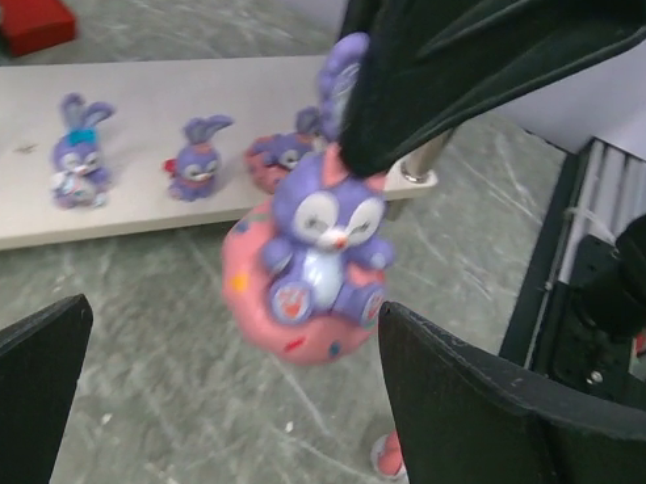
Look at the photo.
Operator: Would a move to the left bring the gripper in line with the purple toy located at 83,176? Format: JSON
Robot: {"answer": true}
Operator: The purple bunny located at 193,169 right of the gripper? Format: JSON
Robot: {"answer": false}
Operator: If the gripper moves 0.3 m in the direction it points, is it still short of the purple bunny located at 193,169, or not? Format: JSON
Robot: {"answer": false}
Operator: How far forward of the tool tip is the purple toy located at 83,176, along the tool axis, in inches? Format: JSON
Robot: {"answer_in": 8.4}
